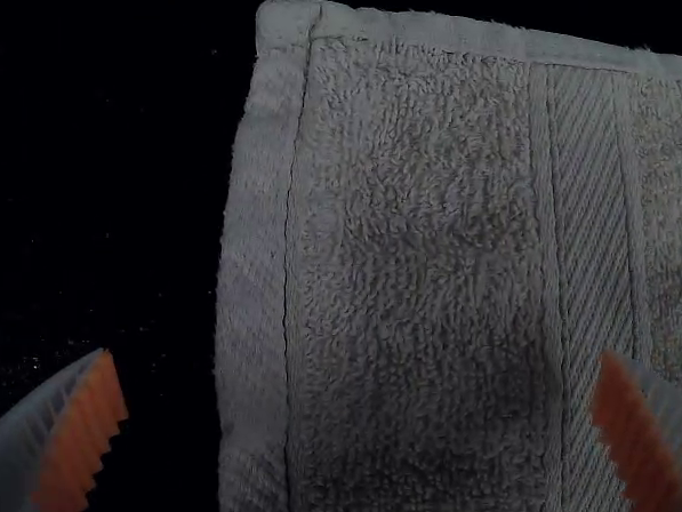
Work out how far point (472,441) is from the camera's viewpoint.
Approx. 0.11 m
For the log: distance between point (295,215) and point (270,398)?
Approx. 0.03 m
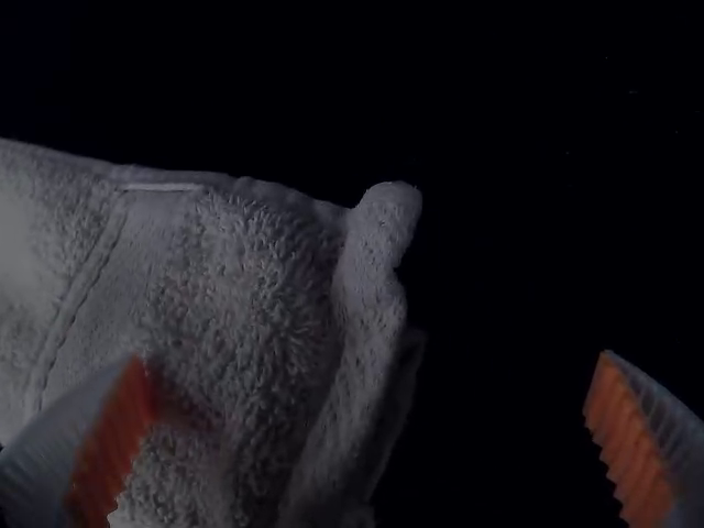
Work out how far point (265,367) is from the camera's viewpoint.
Approx. 0.10 m
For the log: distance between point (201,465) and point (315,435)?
Approx. 0.02 m
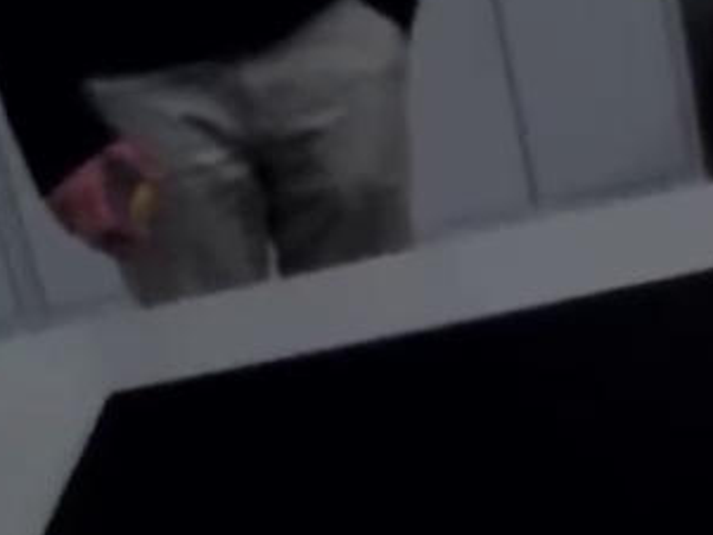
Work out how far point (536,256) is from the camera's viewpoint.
Approx. 1.05 m
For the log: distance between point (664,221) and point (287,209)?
Approx. 0.53 m
